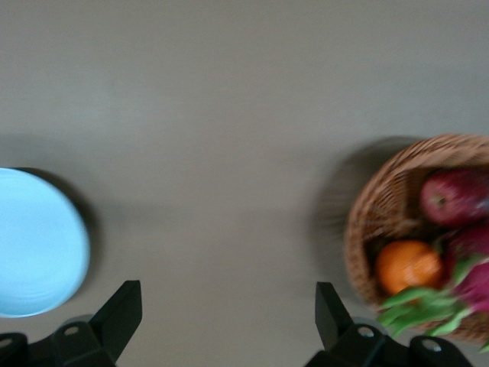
Which way is the dark red apple at (454, 198) from the fingertips, left or right, and how far?
Options: left by 24.8 cm | right by 24.8 cm
right by 24.8 cm
Along the hand's own axes, what displacement gets it to the basket at (384, 213)?
Options: right by 19.2 cm, up by 0.7 cm, forward by 22.6 cm | left by 19.2 cm, up by 0.7 cm, forward by 22.6 cm
right by 19.2 cm, up by 0.7 cm, forward by 22.6 cm
For alignment with the dark red apple at (454, 198), how much vertical motion in the tool frame does the gripper need?
Options: up by 3.4 cm | down by 3.4 cm
up by 3.4 cm
